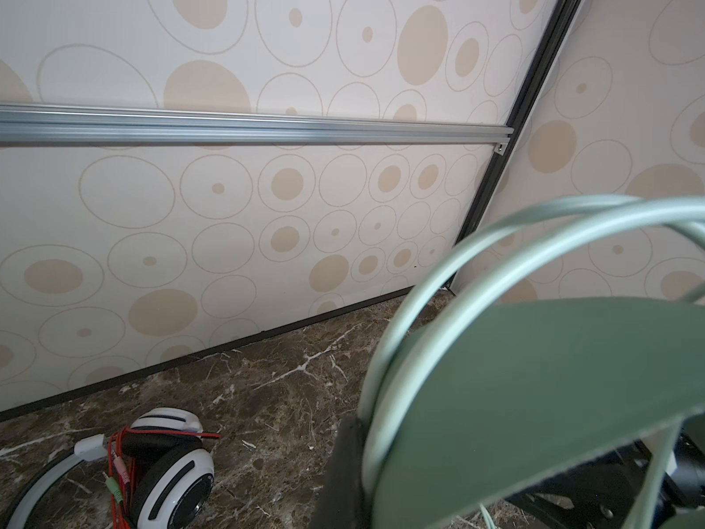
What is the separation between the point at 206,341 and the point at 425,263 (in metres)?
0.601

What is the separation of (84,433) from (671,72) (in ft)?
3.594

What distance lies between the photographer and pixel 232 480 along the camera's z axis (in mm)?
467

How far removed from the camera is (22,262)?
1.352 feet

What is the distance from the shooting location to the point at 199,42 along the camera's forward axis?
362mm

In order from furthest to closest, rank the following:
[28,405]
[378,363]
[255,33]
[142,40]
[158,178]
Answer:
1. [28,405]
2. [158,178]
3. [255,33]
4. [142,40]
5. [378,363]

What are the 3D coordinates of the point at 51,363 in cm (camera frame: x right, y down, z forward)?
(-48.7, 15.0, 50.7)

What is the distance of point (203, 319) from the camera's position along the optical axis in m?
0.612

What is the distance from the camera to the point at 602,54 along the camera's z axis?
0.540 meters

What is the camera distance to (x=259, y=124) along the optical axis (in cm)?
41.7

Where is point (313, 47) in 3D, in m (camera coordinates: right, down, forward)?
(-0.054, -0.283, 0.418)

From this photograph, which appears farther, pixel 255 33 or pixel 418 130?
pixel 418 130

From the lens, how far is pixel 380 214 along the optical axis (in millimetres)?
680

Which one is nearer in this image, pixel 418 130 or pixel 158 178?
pixel 158 178

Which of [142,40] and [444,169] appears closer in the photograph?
[142,40]

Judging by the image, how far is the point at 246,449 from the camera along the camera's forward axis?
500 mm

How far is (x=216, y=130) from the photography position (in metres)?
0.399

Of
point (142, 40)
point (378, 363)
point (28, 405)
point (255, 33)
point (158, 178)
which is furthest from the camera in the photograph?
point (28, 405)

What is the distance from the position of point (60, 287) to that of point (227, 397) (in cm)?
29.6

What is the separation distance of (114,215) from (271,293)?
0.986 ft

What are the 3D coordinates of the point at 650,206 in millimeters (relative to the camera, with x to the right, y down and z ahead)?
(65, -12, 61)

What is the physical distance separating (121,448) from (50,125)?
0.380 m

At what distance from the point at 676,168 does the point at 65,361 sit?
1.077m
